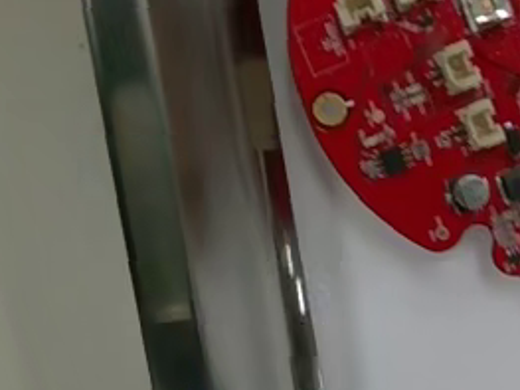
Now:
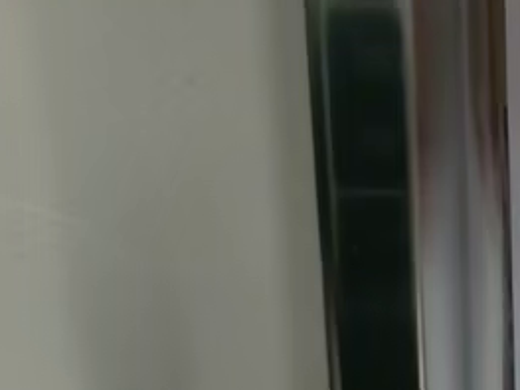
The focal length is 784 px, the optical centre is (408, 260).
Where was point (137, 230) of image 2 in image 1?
[43, 252]
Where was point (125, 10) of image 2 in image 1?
[23, 101]
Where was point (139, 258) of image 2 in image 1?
[46, 271]
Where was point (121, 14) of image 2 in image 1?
[20, 104]
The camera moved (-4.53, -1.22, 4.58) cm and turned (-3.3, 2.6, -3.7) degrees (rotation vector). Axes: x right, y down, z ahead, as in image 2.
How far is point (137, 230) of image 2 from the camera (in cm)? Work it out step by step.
Match in image 1: (43, 252)
Lens distortion: small
With the camera's turn undone = (43, 252) rotated by (3.3, -2.6, 3.7) degrees = (0, 181)
Parallax in x = 0 − 137 = -137 px
Pixels from centre = 0 − 408 = -408 px
Depth = (focal length × move right − pixels from centre × move ahead) / parallax = (784 × (-4.53) − (-408) × 4.58) / (-137) = (-3551.52 − (-1868.64)) / (-137) = -1682.88 / (-137) = 12.3 cm
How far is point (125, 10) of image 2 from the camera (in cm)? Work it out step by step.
Match in image 1: (23, 101)
Lens distortion: small
With the camera's turn undone = (23, 101) rotated by (3.3, -2.6, 3.7) degrees = (-15, 22)
Parallax in x = -15 − 125 = -140 px
Pixels from centre = -15 − 408 = -423 px
Depth = (focal length × move right − pixels from centre × move ahead) / parallax = (784 × (-4.53) − (-423) × 4.58) / (-140) = (-3551.52 − (-1937.34)) / (-140) = -1614.18 / (-140) = 11.5 cm
